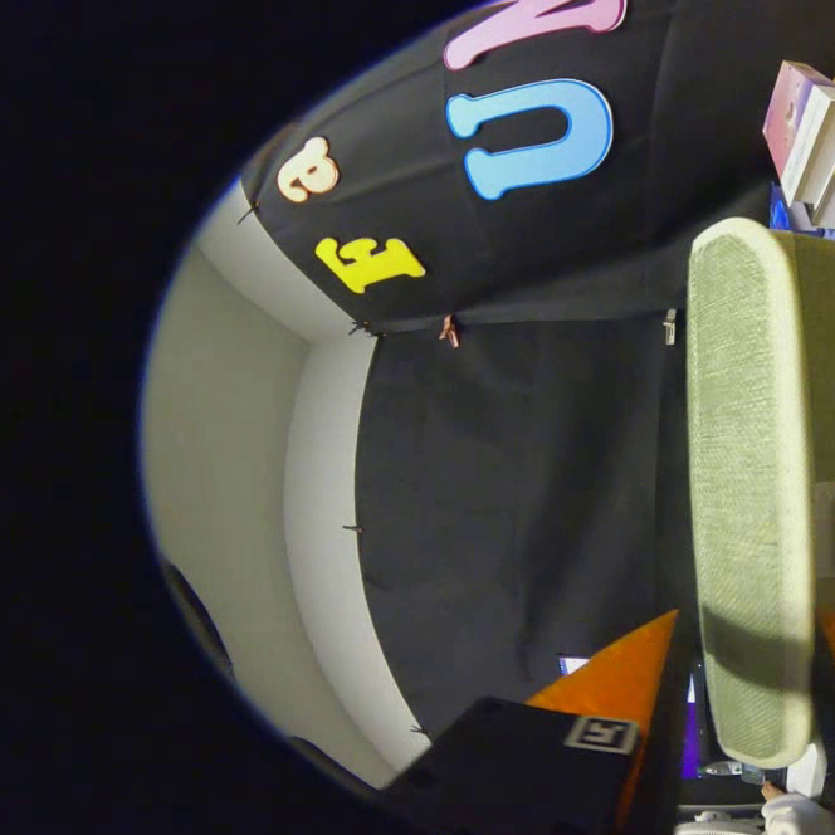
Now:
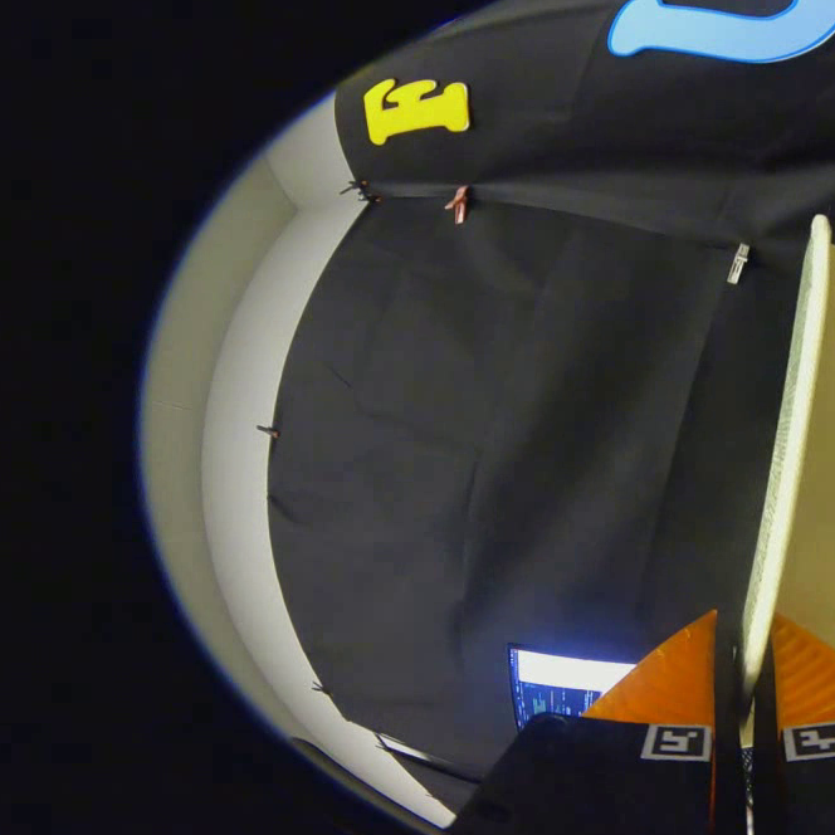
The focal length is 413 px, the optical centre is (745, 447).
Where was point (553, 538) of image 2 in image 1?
[584, 570]
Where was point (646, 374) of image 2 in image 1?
[624, 431]
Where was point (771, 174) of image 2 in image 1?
[660, 251]
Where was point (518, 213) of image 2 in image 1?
[497, 330]
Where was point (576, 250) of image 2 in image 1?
[547, 349]
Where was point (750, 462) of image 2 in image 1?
hidden
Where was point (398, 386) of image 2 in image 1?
[444, 476]
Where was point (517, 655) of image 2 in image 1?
[564, 663]
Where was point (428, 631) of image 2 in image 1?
[500, 662]
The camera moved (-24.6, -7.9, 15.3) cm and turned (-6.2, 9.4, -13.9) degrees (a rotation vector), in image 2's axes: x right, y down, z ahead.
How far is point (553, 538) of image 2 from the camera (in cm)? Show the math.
In image 1: (584, 570)
Lens distortion: too large to triangulate
Depth ≈ 76.6 cm
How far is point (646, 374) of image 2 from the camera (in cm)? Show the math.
In image 1: (624, 431)
Lens distortion: too large to triangulate
Depth ≈ 81.7 cm
